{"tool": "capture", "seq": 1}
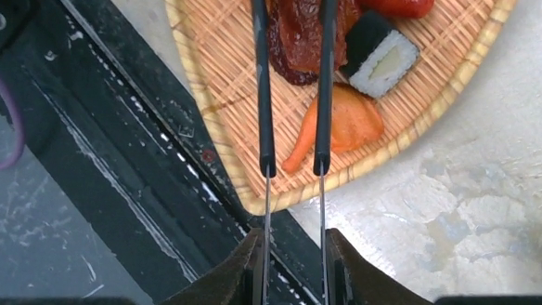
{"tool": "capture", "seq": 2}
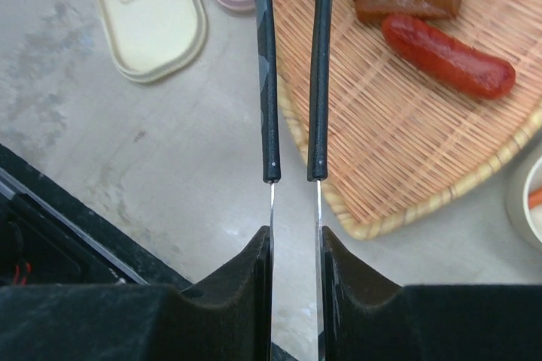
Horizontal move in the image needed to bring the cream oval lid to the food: right.
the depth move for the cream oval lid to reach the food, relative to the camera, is closer
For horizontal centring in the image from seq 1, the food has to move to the left.
